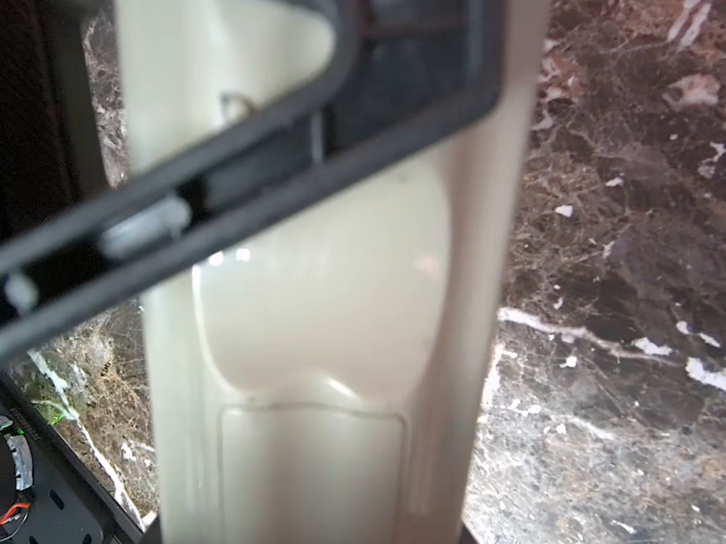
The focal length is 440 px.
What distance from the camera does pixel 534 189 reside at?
205 mm

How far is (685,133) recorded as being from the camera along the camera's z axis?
7.53 inches

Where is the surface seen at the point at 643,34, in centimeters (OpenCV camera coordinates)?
(11.0, -8.9, 19.5)

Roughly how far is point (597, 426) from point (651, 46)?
145mm

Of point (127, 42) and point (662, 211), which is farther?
point (662, 211)

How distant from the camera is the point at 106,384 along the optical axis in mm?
270

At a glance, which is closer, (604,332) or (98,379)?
(604,332)

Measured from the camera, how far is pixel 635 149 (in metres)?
0.195

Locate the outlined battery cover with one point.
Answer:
[310,485]

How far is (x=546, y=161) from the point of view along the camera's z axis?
0.667 ft

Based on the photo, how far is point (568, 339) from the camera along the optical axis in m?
0.200

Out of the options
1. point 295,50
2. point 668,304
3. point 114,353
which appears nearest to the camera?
point 295,50

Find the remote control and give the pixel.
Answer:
(325, 315)

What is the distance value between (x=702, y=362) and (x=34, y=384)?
0.385 m

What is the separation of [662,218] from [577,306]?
4.4 cm

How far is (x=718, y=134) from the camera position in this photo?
188mm

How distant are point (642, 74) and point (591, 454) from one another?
14.6 cm

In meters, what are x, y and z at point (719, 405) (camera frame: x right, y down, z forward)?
(0.133, 0.048, 0.186)

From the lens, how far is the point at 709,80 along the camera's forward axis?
0.622 feet
